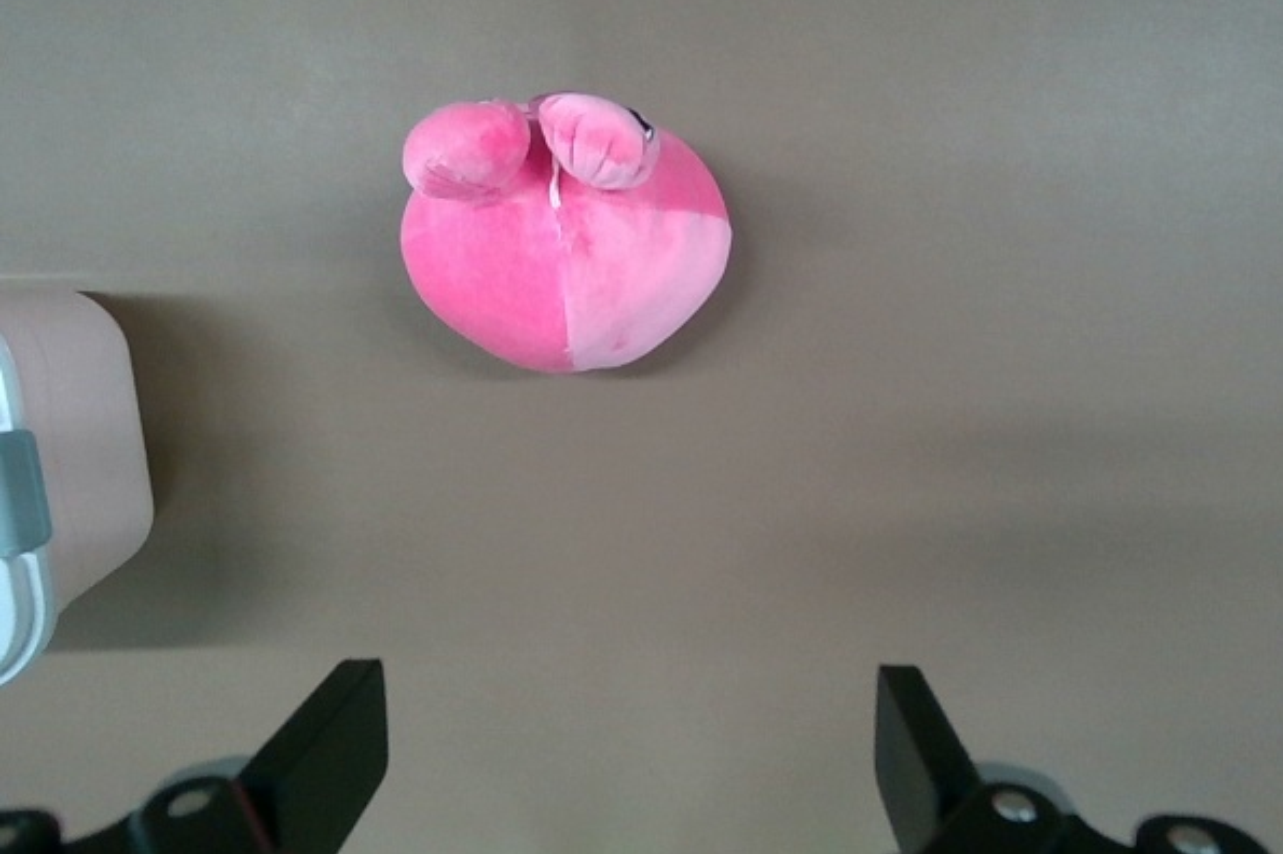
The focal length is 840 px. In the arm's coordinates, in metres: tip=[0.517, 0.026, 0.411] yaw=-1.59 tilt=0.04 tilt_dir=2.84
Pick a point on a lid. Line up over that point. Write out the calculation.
Lid: pixel (26, 525)
Where the gripper would land: (680, 377)
Gap right in the picture ≈ -0.340 m
Gap up in the picture ≈ -0.054 m
Picture right, in the arm's axes = (cos(yaw), sin(yaw)) = (cos(-1.59), sin(-1.59)) = (-0.019, -1.000)
Picture up, in the arm's axes = (-sin(yaw), cos(yaw)) = (1.000, -0.019)
Move = gap right · picture right + gap up · picture up = -0.340 · (-0.019, -1.000) + (-0.054) · (1.000, -0.019) = (-0.048, 0.341) m
Target = tip + move = (0.517, 0.026) + (-0.048, 0.341) = (0.469, 0.367) m
Distance to move = √((-0.048)² + 0.341²) = 0.344 m
Already lined up (within 0.02 m)? 0.344 ≥ 0.02, so no
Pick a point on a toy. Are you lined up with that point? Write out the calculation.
Toy: pixel (568, 233)
Where the gripper would land: (680, 377)
Gap right in the picture ≈ -0.051 m
Gap up in the picture ≈ 0.093 m
Picture right, in the arm's axes = (cos(yaw), sin(yaw)) = (cos(-1.59), sin(-1.59)) = (-0.019, -1.000)
Picture up, in the arm's axes = (-sin(yaw), cos(yaw)) = (1.000, -0.019)
Move = gap right · picture right + gap up · picture up = -0.051 · (-0.019, -1.000) + 0.093 · (1.000, -0.019) = (0.094, 0.049) m
Target = tip + move = (0.517, 0.026) + (0.094, 0.049) = (0.611, 0.075) m
Distance to move = √(0.094² + 0.049²) = 0.106 m
Lined up (within 0.02 m)? 0.106 ≥ 0.02, so no
